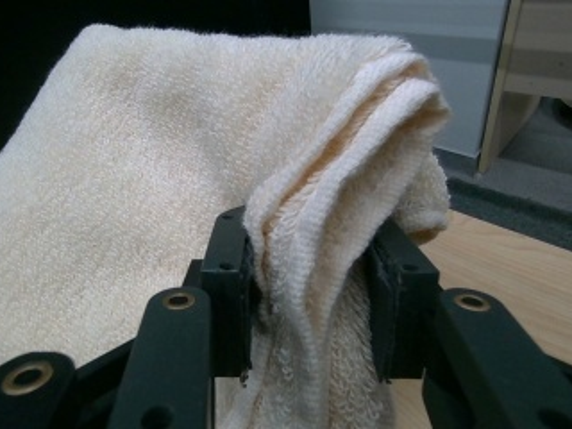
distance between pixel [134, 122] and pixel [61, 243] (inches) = 1.5
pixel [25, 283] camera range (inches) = 4.1
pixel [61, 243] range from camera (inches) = 4.1
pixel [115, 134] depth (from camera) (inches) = 4.3
